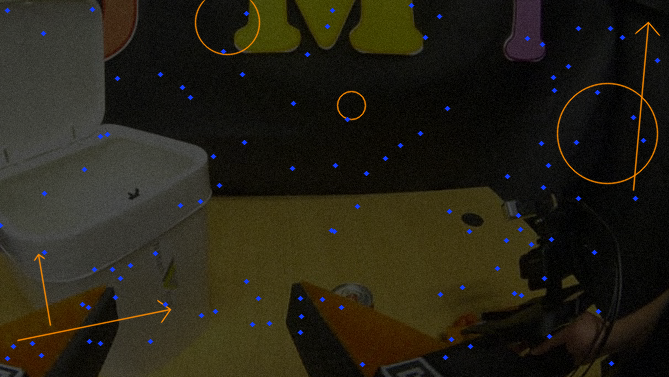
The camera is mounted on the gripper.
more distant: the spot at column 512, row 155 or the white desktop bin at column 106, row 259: The spot at column 512, row 155.
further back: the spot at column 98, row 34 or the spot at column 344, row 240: The spot at column 344, row 240.
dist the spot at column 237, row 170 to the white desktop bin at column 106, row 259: 47.2 cm.
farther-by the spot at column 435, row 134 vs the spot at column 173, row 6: 24.1 cm.
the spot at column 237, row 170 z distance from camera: 66.3 cm.
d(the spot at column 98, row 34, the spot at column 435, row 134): 62.5 cm.
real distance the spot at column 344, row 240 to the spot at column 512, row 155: 48.3 cm.
